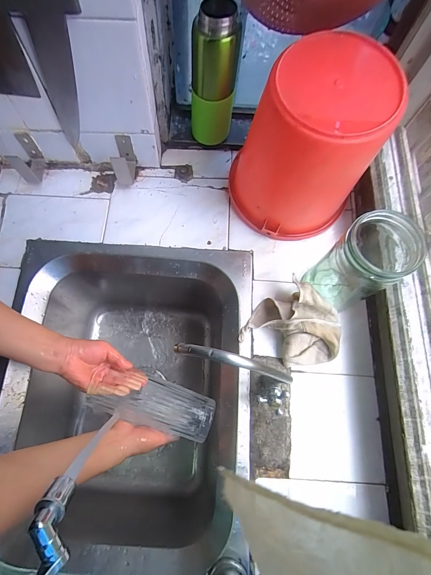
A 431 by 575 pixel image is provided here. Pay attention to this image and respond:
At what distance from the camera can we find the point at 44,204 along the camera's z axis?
0.51 metres

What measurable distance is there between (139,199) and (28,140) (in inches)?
8.34

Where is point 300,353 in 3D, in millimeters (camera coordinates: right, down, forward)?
(126, 103, 426)

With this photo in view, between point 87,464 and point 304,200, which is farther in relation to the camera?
point 304,200

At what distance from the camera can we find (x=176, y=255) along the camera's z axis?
49.1cm

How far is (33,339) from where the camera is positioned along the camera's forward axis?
1.166 ft

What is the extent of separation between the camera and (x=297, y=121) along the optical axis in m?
0.35

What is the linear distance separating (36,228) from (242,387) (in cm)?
45.6

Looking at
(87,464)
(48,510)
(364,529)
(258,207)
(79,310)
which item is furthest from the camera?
(79,310)

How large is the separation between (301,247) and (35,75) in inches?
18.76

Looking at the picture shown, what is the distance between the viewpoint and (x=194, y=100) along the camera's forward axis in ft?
1.66

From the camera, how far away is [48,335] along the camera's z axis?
14.70 inches

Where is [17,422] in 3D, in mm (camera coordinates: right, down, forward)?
(-310, 212, 390)

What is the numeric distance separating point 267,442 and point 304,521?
9.18 inches

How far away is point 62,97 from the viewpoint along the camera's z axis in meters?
0.42

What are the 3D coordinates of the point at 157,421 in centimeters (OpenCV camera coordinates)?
(-9.9, 22.4, 43.7)

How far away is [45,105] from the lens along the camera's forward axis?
434 millimetres

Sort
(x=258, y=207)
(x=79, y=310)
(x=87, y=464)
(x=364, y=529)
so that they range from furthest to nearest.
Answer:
1. (x=79, y=310)
2. (x=258, y=207)
3. (x=87, y=464)
4. (x=364, y=529)

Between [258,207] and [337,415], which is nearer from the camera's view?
[337,415]

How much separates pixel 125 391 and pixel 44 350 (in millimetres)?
130

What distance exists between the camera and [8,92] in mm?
414

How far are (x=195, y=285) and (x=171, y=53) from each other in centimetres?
38.5
